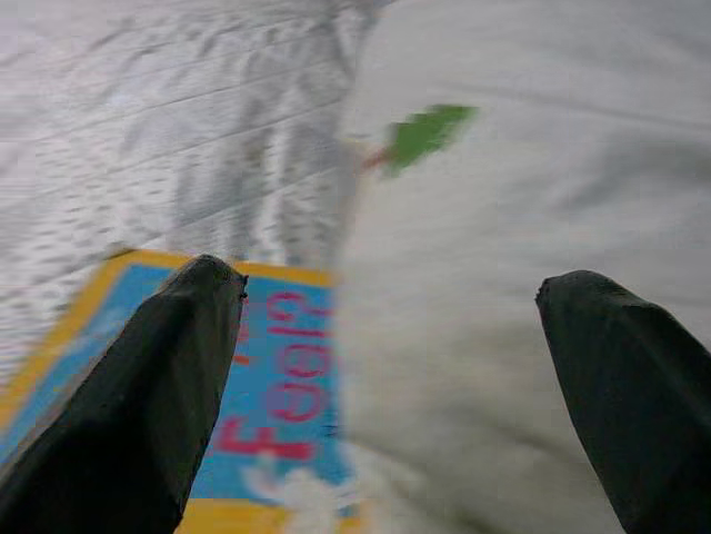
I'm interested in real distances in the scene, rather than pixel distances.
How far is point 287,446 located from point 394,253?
10.8 centimetres

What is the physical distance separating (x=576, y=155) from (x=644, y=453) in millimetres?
112

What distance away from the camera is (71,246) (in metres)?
0.322

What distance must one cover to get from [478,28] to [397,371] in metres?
0.180

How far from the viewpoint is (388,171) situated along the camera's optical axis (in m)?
0.206

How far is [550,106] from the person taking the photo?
6.77 inches

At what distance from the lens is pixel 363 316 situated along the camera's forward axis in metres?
0.176

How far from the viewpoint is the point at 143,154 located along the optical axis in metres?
0.421

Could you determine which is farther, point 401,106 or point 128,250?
point 128,250

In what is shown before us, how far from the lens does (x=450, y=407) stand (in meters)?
0.148

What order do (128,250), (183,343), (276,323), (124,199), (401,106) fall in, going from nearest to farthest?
1. (183,343)
2. (401,106)
3. (276,323)
4. (128,250)
5. (124,199)

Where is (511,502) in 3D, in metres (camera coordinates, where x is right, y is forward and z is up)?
(0.049, 0.144, -0.075)

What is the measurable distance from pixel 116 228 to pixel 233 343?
283 mm

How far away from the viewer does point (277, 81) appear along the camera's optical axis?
56.3cm

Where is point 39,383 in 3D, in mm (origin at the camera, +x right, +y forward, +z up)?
(-164, 237, -62)

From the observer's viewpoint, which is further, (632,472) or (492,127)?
(492,127)

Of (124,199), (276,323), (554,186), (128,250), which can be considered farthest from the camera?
(124,199)

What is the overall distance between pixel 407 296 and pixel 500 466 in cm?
6.2

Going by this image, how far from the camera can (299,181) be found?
400 millimetres

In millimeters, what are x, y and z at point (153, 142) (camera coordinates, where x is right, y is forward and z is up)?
(-193, 437, 115)

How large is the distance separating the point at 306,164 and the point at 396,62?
174mm

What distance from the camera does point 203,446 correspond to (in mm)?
83

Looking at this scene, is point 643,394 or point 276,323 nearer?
point 643,394
